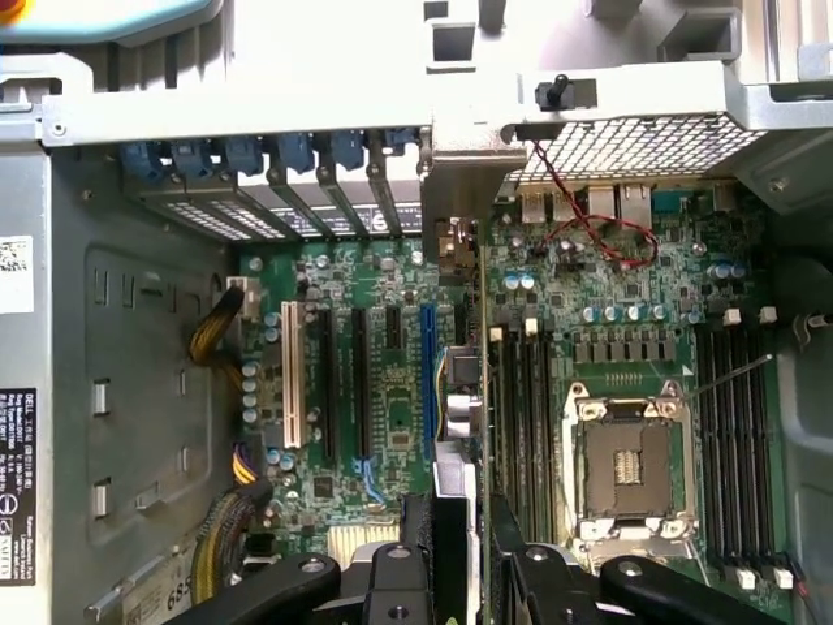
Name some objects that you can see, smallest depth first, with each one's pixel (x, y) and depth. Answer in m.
light blue plastic object: [346, 145], 0.194 m
light blue plastic object: [296, 151], 0.194 m
light blue plastic object: [142, 159], 0.196 m
light blue plastic object: [191, 158], 0.196 m
light blue plastic object: [244, 155], 0.197 m
black cable bundle: [218, 556], 0.233 m
black cable bundle: [203, 344], 0.249 m
red wire: [581, 219], 0.292 m
green computer motherboard: [376, 317], 0.314 m

